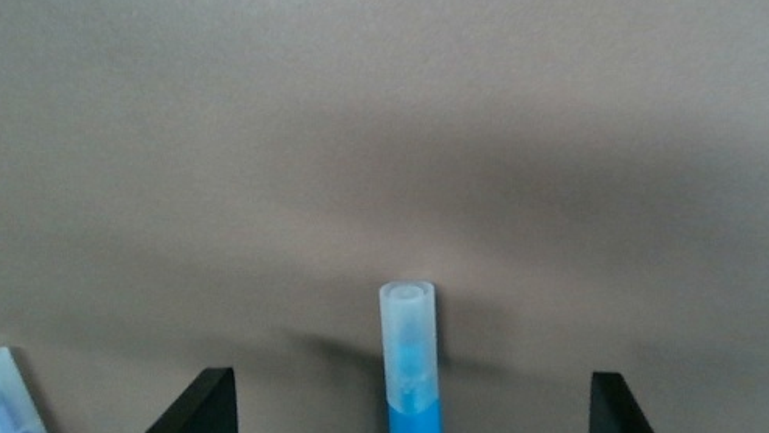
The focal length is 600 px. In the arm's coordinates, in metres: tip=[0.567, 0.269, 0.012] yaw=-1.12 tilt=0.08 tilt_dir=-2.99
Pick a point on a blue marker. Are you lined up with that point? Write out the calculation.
Blue marker: at (410, 413)
Where the gripper would land: (422, 367)
Gap right in the picture: about -0.005 m
Gap up in the picture: about -0.014 m
Picture right, in the arm's axes = (cos(yaw), sin(yaw)) = (cos(-1.12), sin(-1.12)) = (0.436, -0.900)
Picture up, in the arm's axes = (-sin(yaw), cos(yaw)) = (0.900, 0.436)
Move = gap right * picture right + gap up * picture up = -0.005 * (0.436, -0.900) + (-0.014) * (0.900, 0.436) = (-0.015, -0.002) m
Target = tip + move = (0.567, 0.269) + (-0.015, -0.002) = (0.552, 0.267) m
Length of the move = sqrt((-0.015)^2 + (-0.002)^2) = 0.015 m
Lined up (within 0.02 m)? 0.015 < 0.02, so yes
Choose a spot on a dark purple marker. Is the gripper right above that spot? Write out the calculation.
Dark purple marker: at (0, 422)
Where the gripper would land: (422, 367)
Gap right in the picture: about -0.128 m
Gap up in the picture: about -0.018 m
Picture right, in the arm's axes = (cos(yaw), sin(yaw)) = (cos(-1.12), sin(-1.12)) = (0.436, -0.900)
Picture up, in the arm's axes = (-sin(yaw), cos(yaw)) = (0.900, 0.436)
Move = gap right * picture right + gap up * picture up = -0.128 * (0.436, -0.900) + (-0.018) * (0.900, 0.436) = (-0.072, 0.107) m
Target = tip + move = (0.567, 0.269) + (-0.072, 0.107) = (0.495, 0.376) m
Length of the move = sqrt((-0.072)^2 + 0.107^2) = 0.129 m
Lined up (within 0.02 m)? 0.129 >= 0.02, so no
